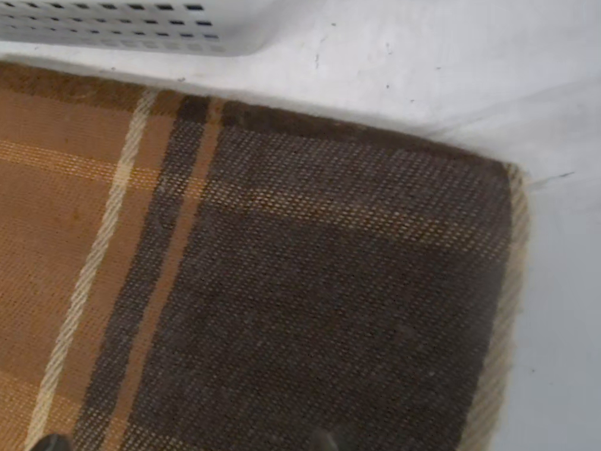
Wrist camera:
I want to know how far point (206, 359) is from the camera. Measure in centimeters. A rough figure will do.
about 15 centimeters
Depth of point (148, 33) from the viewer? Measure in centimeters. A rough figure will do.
about 16 centimeters
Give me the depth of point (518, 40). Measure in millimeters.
about 200 millimeters
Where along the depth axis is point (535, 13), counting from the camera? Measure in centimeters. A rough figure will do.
about 20 centimeters
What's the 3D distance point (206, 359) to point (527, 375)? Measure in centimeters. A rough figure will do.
about 12 centimeters
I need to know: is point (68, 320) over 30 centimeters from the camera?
no
